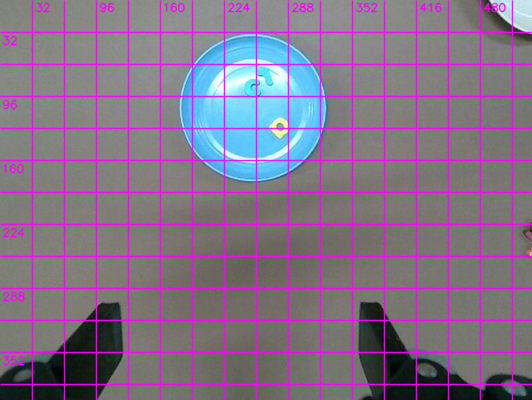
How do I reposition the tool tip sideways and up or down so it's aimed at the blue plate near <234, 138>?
3.7 centimetres to the left, 5.4 centimetres up.
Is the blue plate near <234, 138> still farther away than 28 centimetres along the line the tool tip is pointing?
Yes.
